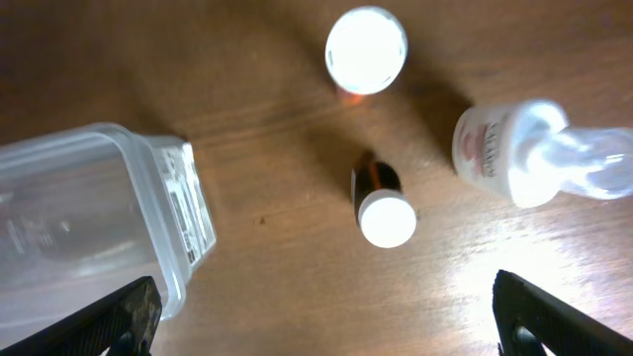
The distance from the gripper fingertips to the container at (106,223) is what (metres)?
0.297 m
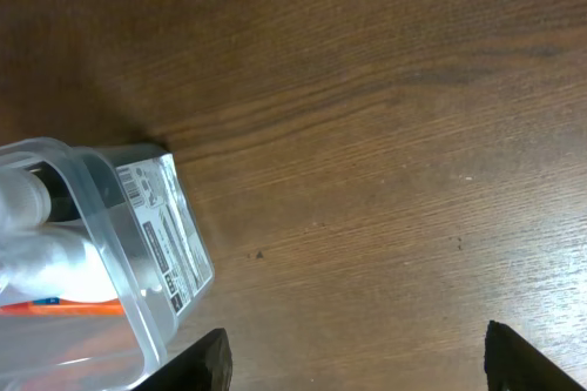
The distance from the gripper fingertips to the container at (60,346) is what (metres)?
0.339 m
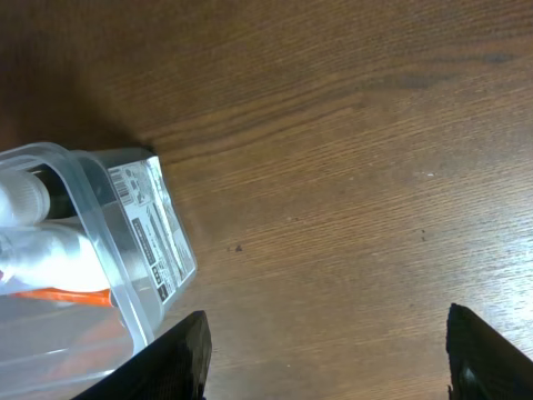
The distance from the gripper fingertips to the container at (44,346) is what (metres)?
0.358 m
